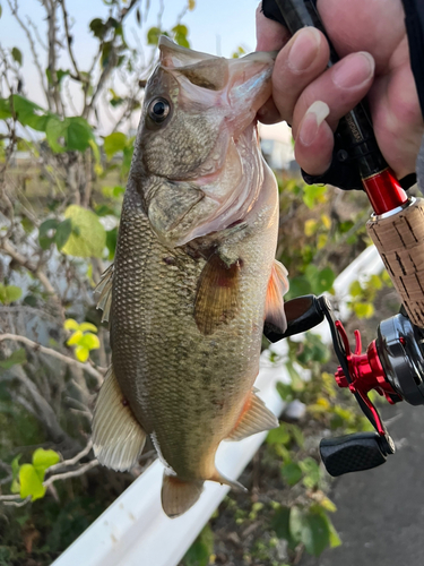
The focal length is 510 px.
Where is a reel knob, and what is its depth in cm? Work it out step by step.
Pixel: (355, 452)
Edges: (321, 457), (394, 445)
Apparent size = √((394 − 321)² + (457 − 445)²) = 74 px
Real size ≈ 2.9 cm
Distance from the camera = focal length × real size ÷ apparent size = 510 × 2.9 ÷ 74 = 20.0 cm
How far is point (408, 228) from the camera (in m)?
0.185
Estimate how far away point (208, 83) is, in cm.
20.9
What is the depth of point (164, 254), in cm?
22.5
